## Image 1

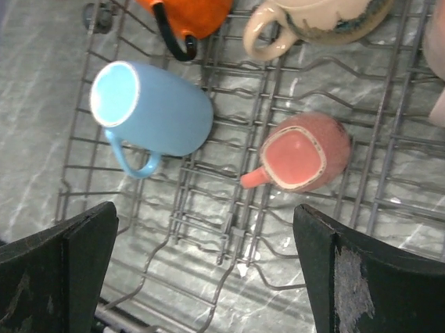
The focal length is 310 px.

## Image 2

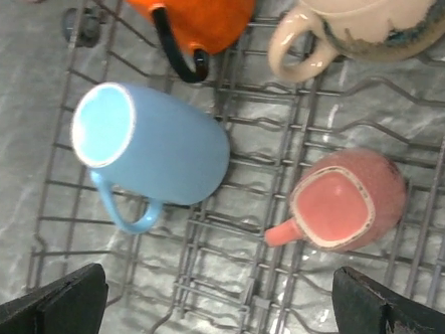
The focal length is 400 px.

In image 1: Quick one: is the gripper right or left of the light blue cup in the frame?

Right.

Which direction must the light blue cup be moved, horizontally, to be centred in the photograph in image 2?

Right.

